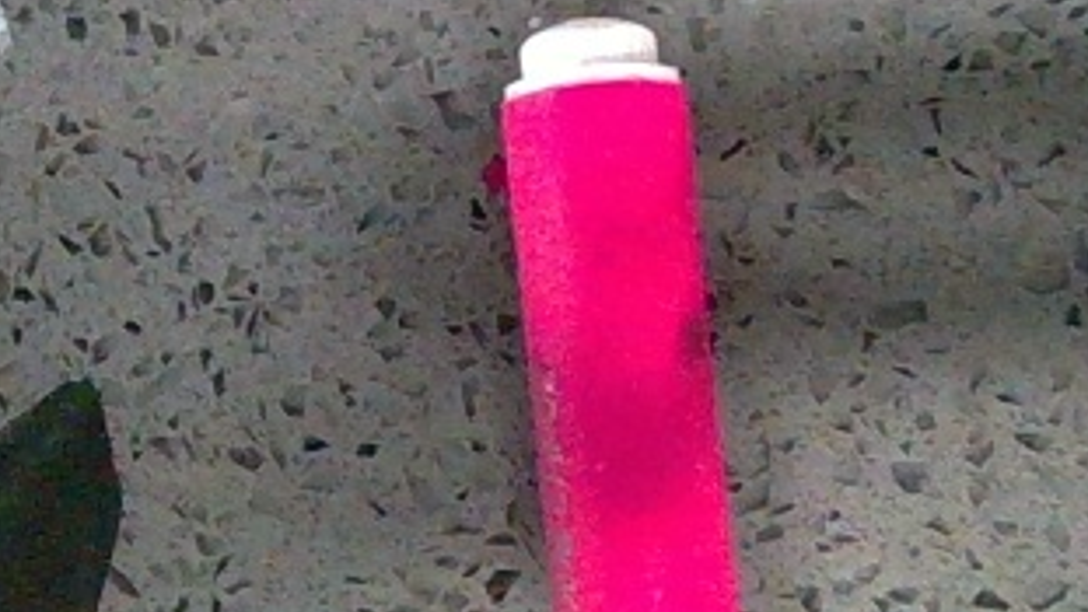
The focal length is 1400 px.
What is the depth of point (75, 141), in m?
0.128
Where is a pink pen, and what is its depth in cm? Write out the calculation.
Pixel: (638, 484)
Edges: (540, 492), (721, 474)
Size in the image = √((721 - 540)² + (492 - 474)²) = 182 px
True size ≈ 1.4 cm
Distance from the camera = focal length · true size / size in the image = 1400 · 1.4 / 182 = 10.8 cm
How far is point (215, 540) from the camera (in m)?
0.123
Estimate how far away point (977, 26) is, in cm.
12.0
